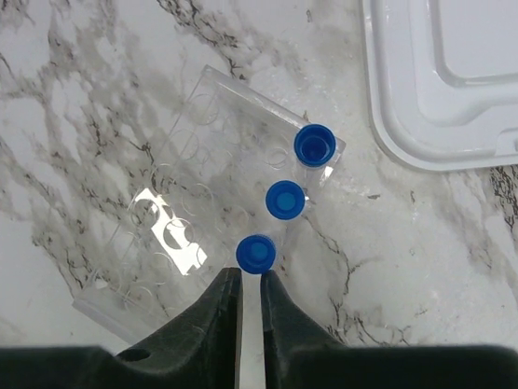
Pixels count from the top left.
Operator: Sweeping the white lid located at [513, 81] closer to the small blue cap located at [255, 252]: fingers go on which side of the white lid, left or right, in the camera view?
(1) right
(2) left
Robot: (1) right
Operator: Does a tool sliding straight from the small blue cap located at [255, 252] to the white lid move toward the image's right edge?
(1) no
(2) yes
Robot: (2) yes
